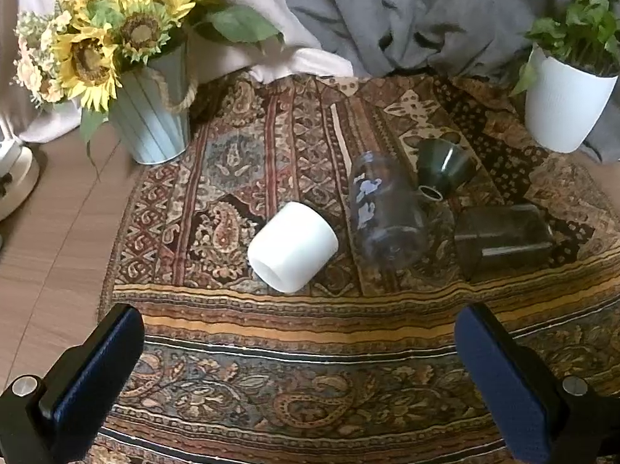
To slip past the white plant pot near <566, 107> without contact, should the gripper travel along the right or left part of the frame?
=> Left.
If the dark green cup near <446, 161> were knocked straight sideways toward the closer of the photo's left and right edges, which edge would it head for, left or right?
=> Right.
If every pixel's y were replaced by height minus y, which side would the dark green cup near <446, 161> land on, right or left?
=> Right.
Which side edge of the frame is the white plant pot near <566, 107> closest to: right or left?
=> Right.
